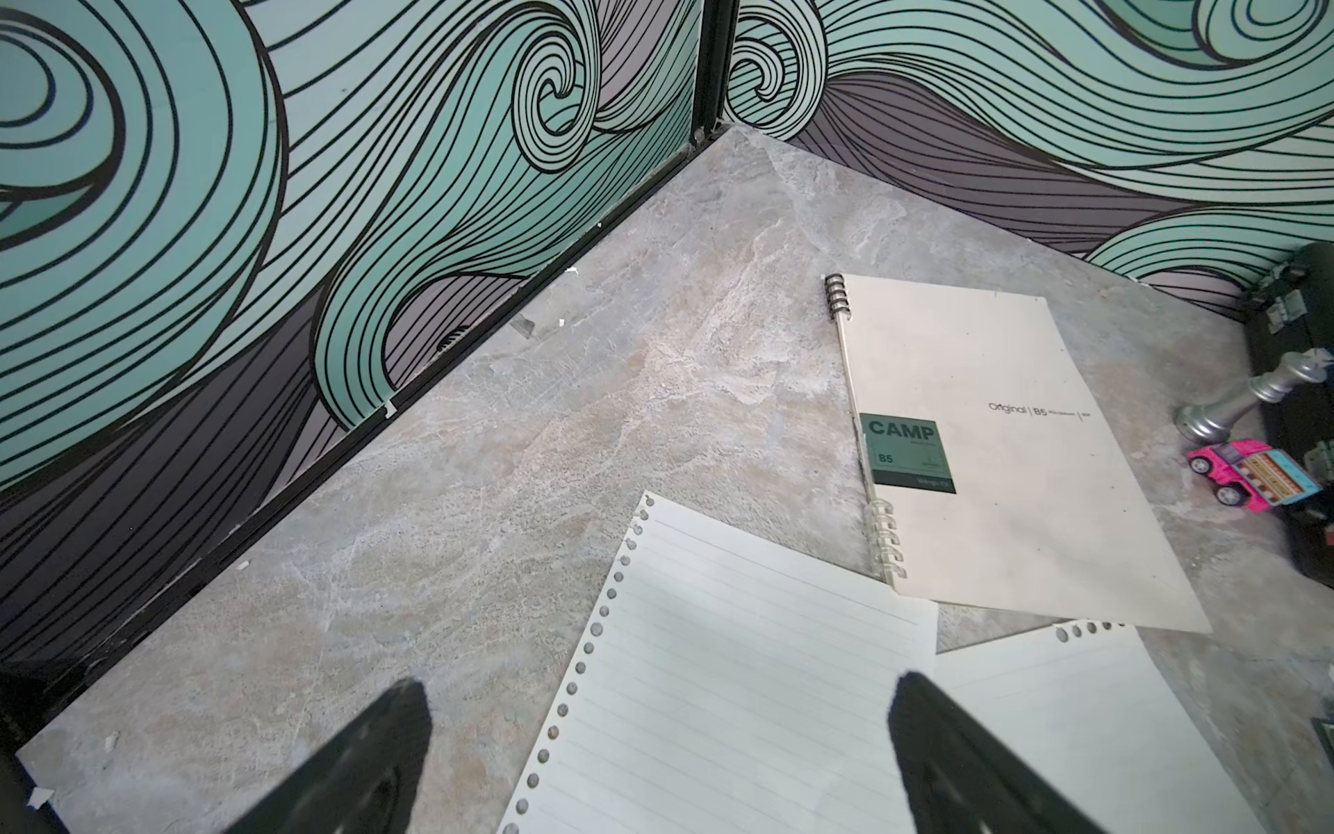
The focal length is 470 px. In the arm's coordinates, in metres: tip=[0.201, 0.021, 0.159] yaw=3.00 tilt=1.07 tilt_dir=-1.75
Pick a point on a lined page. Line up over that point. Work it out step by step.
Lined page: pixel (725, 705)
Where the gripper would land: (635, 735)
Error right in the image ≈ 0.045 m
Error up in the image ≈ 0.012 m
Image right, in the arm's axes = (cos(yaw), sin(yaw)) = (cos(3.00), sin(3.00)) = (-0.990, 0.141)
Image up, in the arm's axes = (-sin(yaw), cos(yaw)) = (-0.141, -0.990)
Move = error right × image right + error up × image up = 0.045 × (-0.990, 0.141) + 0.012 × (-0.141, -0.990) = (-0.046, -0.006) m
New position = tip + move = (0.201, 0.021) + (-0.046, -0.006) = (0.155, 0.015) m
Distance to move = √((-0.046)² + (-0.006)²) = 0.046 m
Lined up before the move (within 0.02 m)? 0.046 ≥ 0.02, so no
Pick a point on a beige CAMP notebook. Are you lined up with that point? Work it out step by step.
Beige CAMP notebook: pixel (1007, 513)
Where the gripper would land: (635, 735)
Error right in the image ≈ 0.236 m
Error up in the image ≈ 0.112 m
Image right, in the arm's axes = (cos(yaw), sin(yaw)) = (cos(3.00), sin(3.00)) = (-0.990, 0.141)
Image up, in the arm's axes = (-sin(yaw), cos(yaw)) = (-0.141, -0.990)
Move = error right × image right + error up × image up = 0.236 × (-0.990, 0.141) + 0.112 × (-0.141, -0.990) = (-0.249, -0.078) m
New position = tip + move = (0.201, 0.021) + (-0.249, -0.078) = (-0.048, -0.057) m
Distance to move = √((-0.249)² + (-0.078)²) = 0.261 m
Lined up (within 0.02 m)? 0.261 ≥ 0.02, so no
